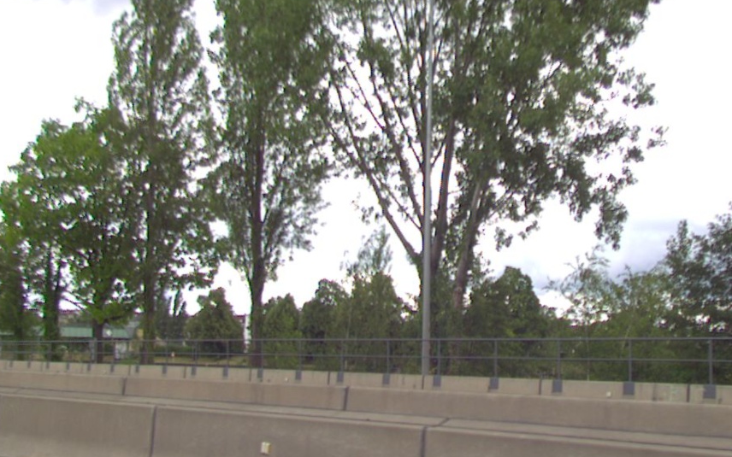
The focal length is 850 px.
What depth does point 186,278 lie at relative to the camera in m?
41.5

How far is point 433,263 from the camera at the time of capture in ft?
90.7

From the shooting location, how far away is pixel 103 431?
353 inches

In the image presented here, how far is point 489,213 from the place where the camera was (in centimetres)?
2596

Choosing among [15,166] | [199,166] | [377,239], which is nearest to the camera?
[377,239]

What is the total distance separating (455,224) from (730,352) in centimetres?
903

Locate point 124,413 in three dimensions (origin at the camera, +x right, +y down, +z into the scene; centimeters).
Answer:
(-247, 185, 875)

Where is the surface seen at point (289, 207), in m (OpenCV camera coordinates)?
(-2.96, -0.73, 33.81)

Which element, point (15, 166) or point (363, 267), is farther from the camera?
point (15, 166)

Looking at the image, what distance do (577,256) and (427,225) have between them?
590 cm

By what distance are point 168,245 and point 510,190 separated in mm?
16917

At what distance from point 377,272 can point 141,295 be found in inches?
418

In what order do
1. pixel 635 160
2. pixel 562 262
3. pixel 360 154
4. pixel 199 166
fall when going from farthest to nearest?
pixel 199 166 > pixel 562 262 > pixel 360 154 > pixel 635 160

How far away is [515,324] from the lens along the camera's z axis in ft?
109

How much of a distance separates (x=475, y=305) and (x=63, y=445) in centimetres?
2301

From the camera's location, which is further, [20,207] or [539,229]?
[20,207]

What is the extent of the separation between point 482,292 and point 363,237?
6202 millimetres

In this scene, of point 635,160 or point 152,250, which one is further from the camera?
point 152,250

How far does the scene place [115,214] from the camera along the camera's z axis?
41511 mm

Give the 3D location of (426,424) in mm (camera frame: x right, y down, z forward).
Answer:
(437, 1384, 6072)

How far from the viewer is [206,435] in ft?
25.5

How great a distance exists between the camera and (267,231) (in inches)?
1270

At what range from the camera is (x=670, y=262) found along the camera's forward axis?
2627cm
